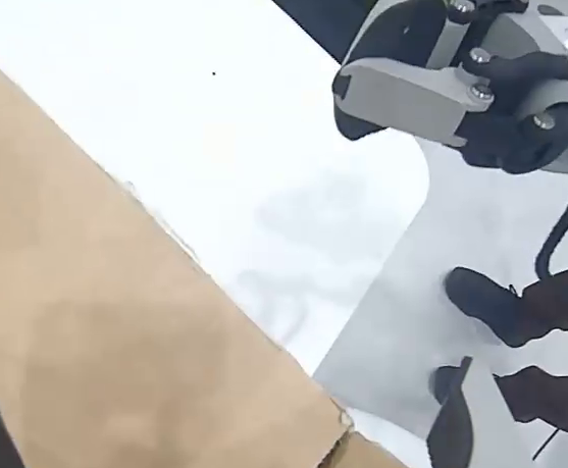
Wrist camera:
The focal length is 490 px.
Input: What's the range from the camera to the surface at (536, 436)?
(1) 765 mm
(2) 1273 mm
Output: 2
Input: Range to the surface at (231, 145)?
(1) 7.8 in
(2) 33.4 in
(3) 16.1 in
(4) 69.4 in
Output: 3
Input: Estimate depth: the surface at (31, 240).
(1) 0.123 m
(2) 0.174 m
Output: 2
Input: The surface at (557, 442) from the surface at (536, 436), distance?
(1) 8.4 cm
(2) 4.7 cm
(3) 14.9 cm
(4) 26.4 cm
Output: 1
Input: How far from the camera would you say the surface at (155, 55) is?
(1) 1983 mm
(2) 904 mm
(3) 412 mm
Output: 3
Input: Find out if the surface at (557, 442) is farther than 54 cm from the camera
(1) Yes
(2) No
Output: 1
